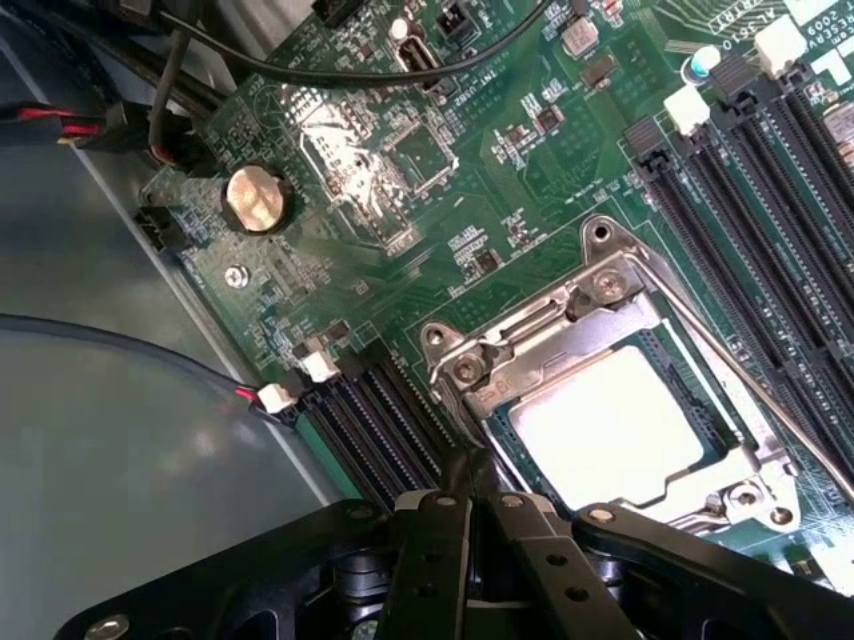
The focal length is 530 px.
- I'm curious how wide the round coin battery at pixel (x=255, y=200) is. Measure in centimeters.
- 2.1 cm
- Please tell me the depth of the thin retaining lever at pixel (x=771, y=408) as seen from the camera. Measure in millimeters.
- 114 mm
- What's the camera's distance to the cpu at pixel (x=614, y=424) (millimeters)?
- 146 mm
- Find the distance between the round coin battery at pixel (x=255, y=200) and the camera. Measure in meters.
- 0.162 m
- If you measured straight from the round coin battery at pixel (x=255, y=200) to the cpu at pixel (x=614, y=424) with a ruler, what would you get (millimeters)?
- 125 mm
